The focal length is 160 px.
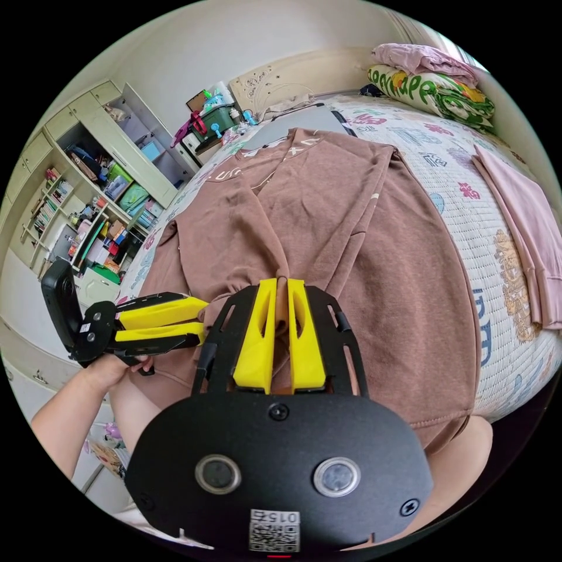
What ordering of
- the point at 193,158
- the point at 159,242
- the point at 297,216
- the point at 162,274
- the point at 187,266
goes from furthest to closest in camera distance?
the point at 193,158
the point at 159,242
the point at 162,274
the point at 187,266
the point at 297,216

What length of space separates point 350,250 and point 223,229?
265mm

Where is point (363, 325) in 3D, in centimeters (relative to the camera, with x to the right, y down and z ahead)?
(9.2, 4.3, 15.8)

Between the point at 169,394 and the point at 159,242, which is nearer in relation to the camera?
the point at 169,394

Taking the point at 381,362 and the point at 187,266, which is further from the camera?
the point at 187,266

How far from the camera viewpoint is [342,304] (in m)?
0.178

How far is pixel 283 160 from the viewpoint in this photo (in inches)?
15.35

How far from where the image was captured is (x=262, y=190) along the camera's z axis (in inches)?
13.05

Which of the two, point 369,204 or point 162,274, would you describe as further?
point 162,274

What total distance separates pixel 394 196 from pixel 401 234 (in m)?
0.092

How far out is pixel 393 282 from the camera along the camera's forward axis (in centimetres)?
15.9

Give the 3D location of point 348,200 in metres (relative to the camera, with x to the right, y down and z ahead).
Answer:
(0.113, -0.135, 0.227)

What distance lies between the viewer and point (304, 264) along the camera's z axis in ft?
0.704

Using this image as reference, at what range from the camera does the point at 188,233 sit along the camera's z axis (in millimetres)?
403

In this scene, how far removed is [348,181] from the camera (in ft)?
0.822

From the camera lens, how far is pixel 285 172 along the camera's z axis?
0.346 m

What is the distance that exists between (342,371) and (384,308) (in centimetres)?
12.8

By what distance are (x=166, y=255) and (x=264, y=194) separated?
36.0cm

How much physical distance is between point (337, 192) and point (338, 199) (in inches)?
0.88

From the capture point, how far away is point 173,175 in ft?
8.677

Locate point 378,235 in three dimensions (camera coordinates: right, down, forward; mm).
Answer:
(135, -66, 188)

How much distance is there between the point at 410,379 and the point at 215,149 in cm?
264.3

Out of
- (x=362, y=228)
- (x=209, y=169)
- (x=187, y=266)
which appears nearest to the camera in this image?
(x=362, y=228)
